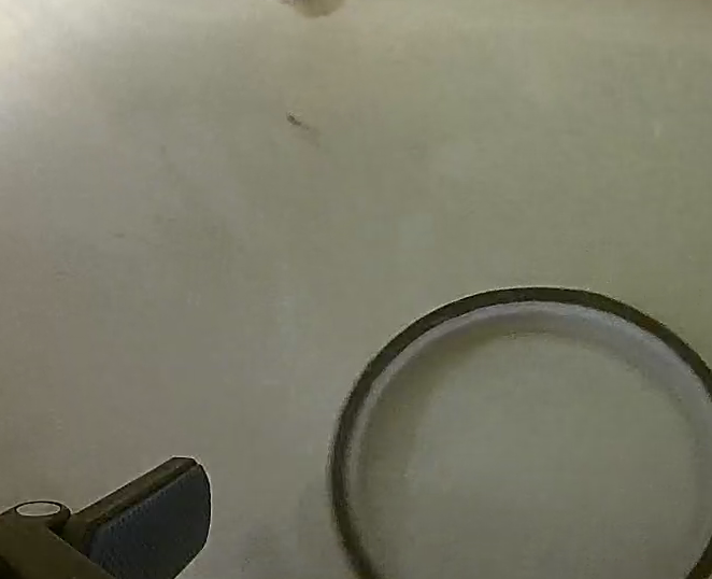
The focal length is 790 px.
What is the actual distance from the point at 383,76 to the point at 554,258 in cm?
8.0

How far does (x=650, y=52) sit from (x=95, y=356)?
0.187m

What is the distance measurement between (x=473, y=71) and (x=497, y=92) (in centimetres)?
1.1

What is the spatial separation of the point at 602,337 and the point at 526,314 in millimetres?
20

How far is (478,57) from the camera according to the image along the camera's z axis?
0.785ft

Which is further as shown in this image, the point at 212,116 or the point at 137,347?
the point at 212,116

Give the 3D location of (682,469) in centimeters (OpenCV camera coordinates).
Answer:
(7.4, 4.2, 17.2)

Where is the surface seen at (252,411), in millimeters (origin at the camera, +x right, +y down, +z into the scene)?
(-26, 30, 195)

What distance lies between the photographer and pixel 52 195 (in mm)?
237

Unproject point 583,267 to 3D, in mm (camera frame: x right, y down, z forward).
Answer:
(58, -6, 200)

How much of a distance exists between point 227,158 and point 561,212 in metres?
0.097

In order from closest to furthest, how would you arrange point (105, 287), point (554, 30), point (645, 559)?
point (645, 559) < point (105, 287) < point (554, 30)

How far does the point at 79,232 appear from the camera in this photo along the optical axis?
0.748ft

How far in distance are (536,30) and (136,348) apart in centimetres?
15.4

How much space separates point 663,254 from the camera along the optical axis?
0.199 meters

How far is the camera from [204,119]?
242 mm

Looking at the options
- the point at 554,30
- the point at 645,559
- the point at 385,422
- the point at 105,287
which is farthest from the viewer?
the point at 554,30

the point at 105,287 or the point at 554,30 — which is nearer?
the point at 105,287

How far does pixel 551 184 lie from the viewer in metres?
0.213

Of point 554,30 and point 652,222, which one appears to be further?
point 554,30

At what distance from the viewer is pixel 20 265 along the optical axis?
22.6 centimetres

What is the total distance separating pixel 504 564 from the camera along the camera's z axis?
6.64 inches

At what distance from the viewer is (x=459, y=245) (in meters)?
0.208
